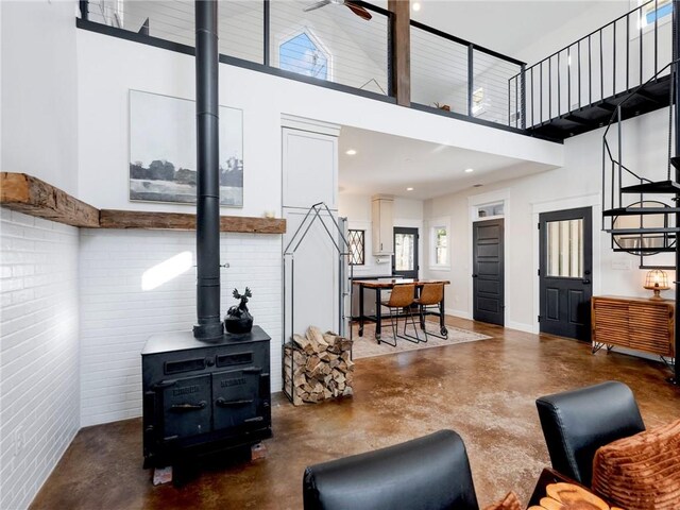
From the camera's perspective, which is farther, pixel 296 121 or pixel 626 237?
pixel 626 237

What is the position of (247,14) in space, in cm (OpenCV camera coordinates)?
(-174, -450, 641)

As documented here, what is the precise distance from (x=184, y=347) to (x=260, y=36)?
6.49m

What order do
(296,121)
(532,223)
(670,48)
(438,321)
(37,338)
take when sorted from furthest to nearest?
1. (438,321)
2. (532,223)
3. (670,48)
4. (296,121)
5. (37,338)

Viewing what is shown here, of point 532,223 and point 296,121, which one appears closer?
point 296,121

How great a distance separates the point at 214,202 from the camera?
7.75 ft

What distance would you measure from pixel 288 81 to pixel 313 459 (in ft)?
10.5

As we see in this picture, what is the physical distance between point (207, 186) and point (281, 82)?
61.5 inches

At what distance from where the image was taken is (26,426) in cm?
172

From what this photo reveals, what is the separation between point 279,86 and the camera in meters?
3.29

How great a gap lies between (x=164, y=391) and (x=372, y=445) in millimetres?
1384

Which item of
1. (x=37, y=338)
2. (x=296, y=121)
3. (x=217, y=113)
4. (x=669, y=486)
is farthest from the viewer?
(x=296, y=121)

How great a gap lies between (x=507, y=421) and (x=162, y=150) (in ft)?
11.5

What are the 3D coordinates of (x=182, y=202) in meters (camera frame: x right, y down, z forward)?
(-1.33, -0.44, 2.89)

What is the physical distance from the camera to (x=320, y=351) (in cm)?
307

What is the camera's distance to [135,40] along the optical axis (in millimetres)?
2768

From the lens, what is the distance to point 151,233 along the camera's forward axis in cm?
280

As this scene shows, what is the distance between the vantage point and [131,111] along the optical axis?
2736 millimetres

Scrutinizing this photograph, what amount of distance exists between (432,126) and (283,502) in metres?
3.94

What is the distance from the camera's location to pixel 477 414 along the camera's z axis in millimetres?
2783

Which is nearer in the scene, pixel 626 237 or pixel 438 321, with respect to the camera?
pixel 626 237

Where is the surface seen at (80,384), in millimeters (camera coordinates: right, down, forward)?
(-1956, 972, 2582)

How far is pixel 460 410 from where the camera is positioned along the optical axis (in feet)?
9.39
